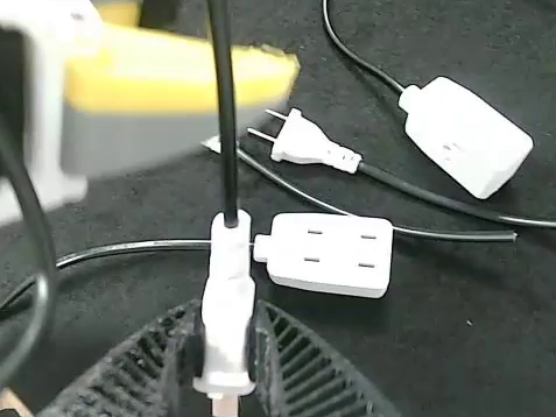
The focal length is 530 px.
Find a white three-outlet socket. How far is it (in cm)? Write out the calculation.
Pixel: (328, 254)
Edge pixels: (318, 292), (327, 213)
Apparent size = √((327 − 318)² + (292 − 213)²) = 80 px
Real size ≈ 3.2 cm
Depth = focal length × real size ÷ apparent size = 530 × 3.2 ÷ 80 = 21.2 cm
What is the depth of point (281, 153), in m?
0.24
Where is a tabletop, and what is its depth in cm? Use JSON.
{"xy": [540, 372], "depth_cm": 20.9}
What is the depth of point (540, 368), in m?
0.21
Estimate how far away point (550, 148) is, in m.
0.23
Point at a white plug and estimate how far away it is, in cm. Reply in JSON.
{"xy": [227, 284], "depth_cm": 12.7}
